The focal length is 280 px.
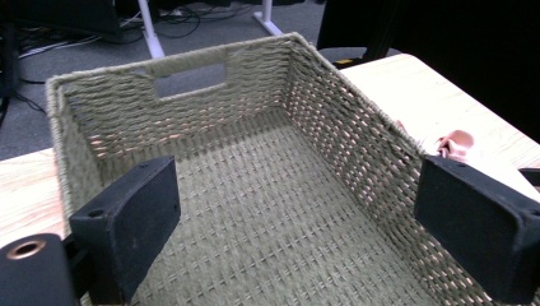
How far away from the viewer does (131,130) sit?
31.3 centimetres

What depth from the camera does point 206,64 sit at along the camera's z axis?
29.6 cm

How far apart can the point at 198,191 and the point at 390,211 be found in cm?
20.6

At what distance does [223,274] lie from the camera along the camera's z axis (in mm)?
260

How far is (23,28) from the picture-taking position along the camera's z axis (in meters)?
1.555

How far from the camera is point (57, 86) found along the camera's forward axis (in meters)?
0.236

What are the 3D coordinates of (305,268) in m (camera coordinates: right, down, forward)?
(0.034, 0.113, 0.271)

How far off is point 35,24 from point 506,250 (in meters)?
2.024

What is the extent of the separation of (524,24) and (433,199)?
1.475m

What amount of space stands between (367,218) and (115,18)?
1.512 m

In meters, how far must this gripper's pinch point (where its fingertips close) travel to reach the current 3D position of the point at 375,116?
0.172

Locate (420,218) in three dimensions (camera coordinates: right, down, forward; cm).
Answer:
(5.2, 2.3, 9.5)

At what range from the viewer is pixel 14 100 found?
123.3cm

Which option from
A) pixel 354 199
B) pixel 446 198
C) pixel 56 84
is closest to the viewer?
pixel 446 198

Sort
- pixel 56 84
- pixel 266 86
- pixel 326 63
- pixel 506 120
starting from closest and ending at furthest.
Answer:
pixel 56 84 < pixel 326 63 < pixel 266 86 < pixel 506 120

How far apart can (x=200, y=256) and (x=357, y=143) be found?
0.195 meters

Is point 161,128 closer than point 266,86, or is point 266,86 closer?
point 161,128

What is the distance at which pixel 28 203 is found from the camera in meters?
0.292

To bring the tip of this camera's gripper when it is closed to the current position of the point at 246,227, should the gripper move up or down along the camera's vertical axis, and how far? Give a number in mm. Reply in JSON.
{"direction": "down", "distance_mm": 71}

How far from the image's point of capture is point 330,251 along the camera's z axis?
0.929 feet

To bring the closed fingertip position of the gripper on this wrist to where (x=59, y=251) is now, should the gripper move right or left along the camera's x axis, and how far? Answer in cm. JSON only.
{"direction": "left", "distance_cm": 5.3}

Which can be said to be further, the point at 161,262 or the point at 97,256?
the point at 161,262

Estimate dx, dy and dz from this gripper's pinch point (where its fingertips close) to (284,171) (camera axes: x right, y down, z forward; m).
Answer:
(0.008, 0.015, 0.228)

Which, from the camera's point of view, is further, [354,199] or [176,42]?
[176,42]

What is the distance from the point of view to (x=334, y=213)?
31.0 centimetres

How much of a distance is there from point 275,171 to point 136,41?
64.64 inches

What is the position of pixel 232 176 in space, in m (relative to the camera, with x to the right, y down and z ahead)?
(-0.045, 0.028, 0.329)
